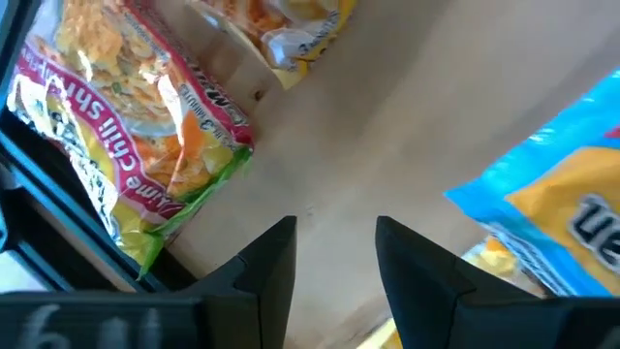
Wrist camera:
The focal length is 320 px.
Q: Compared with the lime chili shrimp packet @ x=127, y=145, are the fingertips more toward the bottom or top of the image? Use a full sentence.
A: The fingertips are nearer the bottom of the image than the lime chili shrimp packet @ x=127, y=145.
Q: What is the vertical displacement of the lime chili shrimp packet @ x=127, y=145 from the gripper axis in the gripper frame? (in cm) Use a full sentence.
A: Aligning the fingers with the lime chili shrimp packet @ x=127, y=145, as seen in the wrist camera, takes a vertical move of 2.1cm up.
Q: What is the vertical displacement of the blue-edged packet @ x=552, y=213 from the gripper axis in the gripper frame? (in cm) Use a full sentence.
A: Aligning the fingers with the blue-edged packet @ x=552, y=213, as seen in the wrist camera, takes a vertical move of 1.1cm up.
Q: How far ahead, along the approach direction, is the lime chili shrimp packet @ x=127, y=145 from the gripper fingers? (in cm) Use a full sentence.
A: Counting only the direction the gripper points, the lime chili shrimp packet @ x=127, y=145 is ahead of the jaw tips by 4.0cm.
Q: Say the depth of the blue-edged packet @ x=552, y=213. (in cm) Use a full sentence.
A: Looking through the camera, the blue-edged packet @ x=552, y=213 is about 9.7cm away.
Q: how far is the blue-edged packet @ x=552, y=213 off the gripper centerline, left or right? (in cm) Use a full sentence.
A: The side offset from the fingertips to the blue-edged packet @ x=552, y=213 works out to 6.5cm to the right.
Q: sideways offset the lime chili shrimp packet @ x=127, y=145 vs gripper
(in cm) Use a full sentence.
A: The lateral offset of the lime chili shrimp packet @ x=127, y=145 from the gripper fingertips is 9.4cm to the left.
